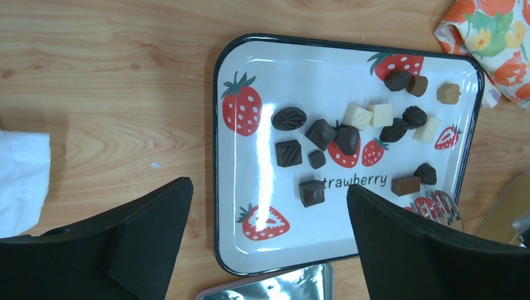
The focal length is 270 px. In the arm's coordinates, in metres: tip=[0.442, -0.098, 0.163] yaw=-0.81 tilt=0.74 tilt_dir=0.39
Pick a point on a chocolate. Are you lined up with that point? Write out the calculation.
Chocolate: at (289, 118)
Where the gripper would land, going straight down: (228, 144)
Offset right in the picture ≈ 0.062 m
Offset up in the picture ≈ 0.028 m
Picture right, in the arm's axes = (cos(yaw), sin(yaw)) = (cos(-0.81), sin(-0.81)) = (0.689, -0.724)
Picture up, in the arm's axes = (-sin(yaw), cos(yaw)) = (0.724, 0.689)
Move = offset right × picture right + offset up × picture up = 0.062 × (0.689, -0.724) + 0.028 × (0.724, 0.689) = (0.063, -0.026) m
Goal = tip + move = (0.442, -0.098) + (0.063, -0.026) = (0.505, -0.124) m
Length of the move = √(0.063² + (-0.026)²) = 0.068 m
Lined up (within 0.02 m)? 0.068 ≥ 0.02, so no
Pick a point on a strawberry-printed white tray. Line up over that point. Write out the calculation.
Strawberry-printed white tray: at (279, 72)
Where the gripper would land, going straight down: (228, 144)
Offset right in the picture ≈ 0.052 m
Offset up in the picture ≈ 0.075 m
Picture right, in the arm's axes = (cos(yaw), sin(yaw)) = (cos(-0.81), sin(-0.81)) = (0.689, -0.724)
Picture up, in the arm's axes = (-sin(yaw), cos(yaw)) = (0.724, 0.689)
Move = offset right × picture right + offset up × picture up = 0.052 × (0.689, -0.724) + 0.075 × (0.724, 0.689) = (0.090, 0.014) m
Goal = tip + move = (0.442, -0.098) + (0.090, 0.014) = (0.532, -0.084) m
Length of the move = √(0.090² + 0.014²) = 0.091 m
Lined up to begin with (within 0.02 m)? 0.091 ≥ 0.02, so no
